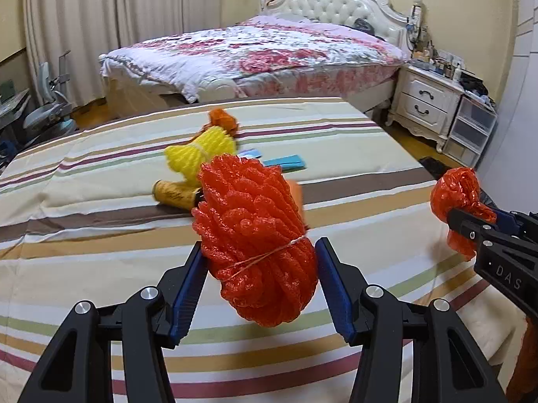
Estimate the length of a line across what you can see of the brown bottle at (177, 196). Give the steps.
True size ~ 2.4 cm
Edge pixels: (175, 206), (181, 182)
Size in the image = sqrt((181 - 175)**2 + (206 - 182)**2) = 25 px
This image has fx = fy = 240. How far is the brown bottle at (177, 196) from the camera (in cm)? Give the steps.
Depth = focal length * true size / size in the image = 240 * 2.4 / 25 = 23.0 cm
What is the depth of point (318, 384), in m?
0.11
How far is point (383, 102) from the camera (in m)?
1.54
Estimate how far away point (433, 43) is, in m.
1.38
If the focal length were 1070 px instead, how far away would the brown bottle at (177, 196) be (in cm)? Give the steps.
Depth = focal length * true size / size in the image = 1070 * 2.4 / 25 = 102.7 cm
